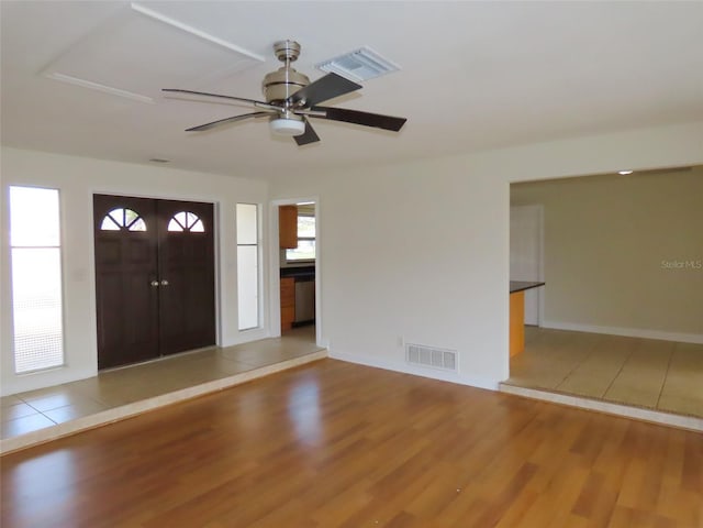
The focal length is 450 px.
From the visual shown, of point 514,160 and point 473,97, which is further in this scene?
point 514,160

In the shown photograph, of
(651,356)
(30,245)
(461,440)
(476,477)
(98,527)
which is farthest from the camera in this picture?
(651,356)

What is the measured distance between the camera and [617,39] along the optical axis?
2000 mm

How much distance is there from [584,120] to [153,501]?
12.6ft

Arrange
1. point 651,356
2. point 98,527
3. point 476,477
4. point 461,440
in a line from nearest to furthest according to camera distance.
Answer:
point 98,527
point 476,477
point 461,440
point 651,356

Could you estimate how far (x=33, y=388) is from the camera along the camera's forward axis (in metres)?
4.19

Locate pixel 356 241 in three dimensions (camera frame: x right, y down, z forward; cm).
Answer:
(6, -27, 546)

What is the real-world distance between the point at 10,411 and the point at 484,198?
15.0ft

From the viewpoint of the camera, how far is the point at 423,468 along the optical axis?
9.68 ft

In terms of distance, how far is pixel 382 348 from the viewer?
209 inches

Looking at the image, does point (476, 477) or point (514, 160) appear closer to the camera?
point (476, 477)

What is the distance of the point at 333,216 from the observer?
222 inches

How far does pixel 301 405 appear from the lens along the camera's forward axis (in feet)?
13.4

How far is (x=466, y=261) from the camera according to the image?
461 cm

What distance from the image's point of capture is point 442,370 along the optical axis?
190 inches

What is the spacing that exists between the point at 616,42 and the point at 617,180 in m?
5.00

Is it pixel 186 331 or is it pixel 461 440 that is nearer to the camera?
pixel 461 440

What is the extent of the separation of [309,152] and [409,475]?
2978 mm

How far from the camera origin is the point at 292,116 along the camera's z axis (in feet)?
6.69

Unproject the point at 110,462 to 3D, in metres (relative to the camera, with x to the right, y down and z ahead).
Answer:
(-1.64, 1.35, 3.05)

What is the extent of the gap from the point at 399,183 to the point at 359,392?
2.31 m

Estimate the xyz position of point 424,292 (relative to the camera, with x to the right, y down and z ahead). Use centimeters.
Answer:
(80, 31, 493)

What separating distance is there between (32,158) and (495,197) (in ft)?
14.4
